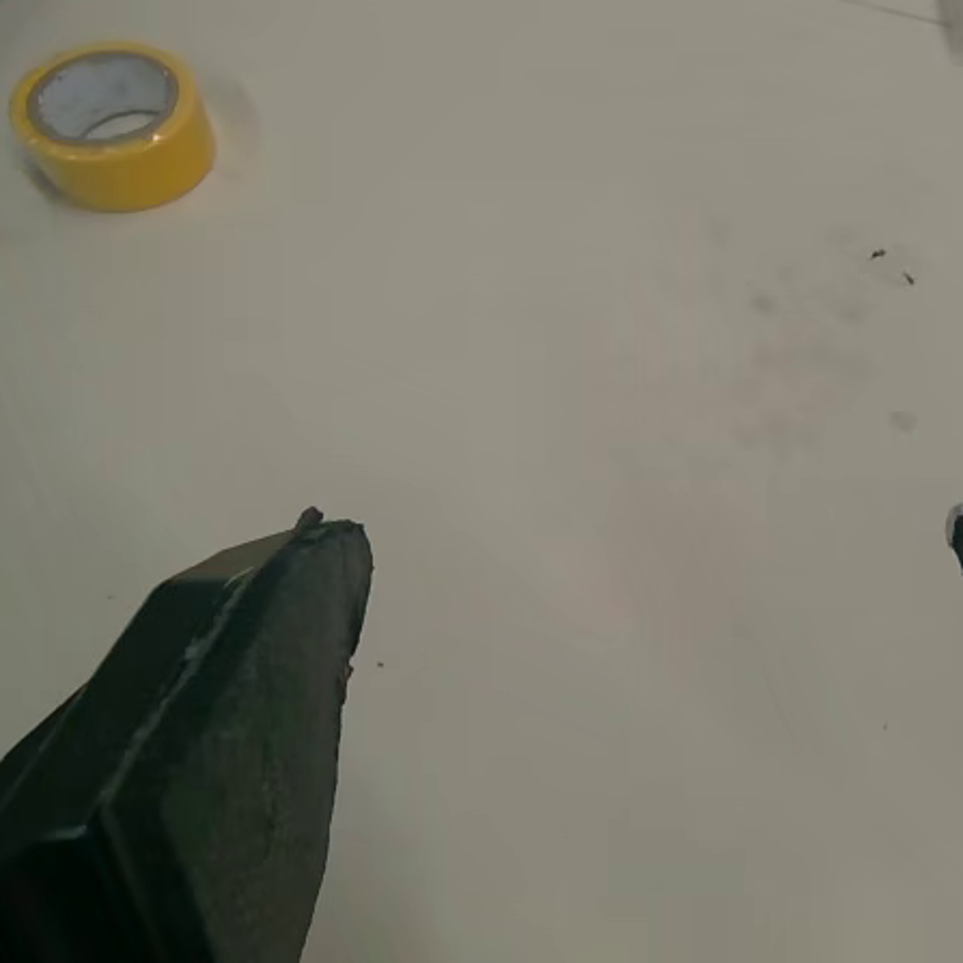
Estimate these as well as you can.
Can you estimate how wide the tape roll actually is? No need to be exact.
About 0.05 meters, judging by the image.
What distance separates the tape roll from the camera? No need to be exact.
Its depth is about 0.24 meters.
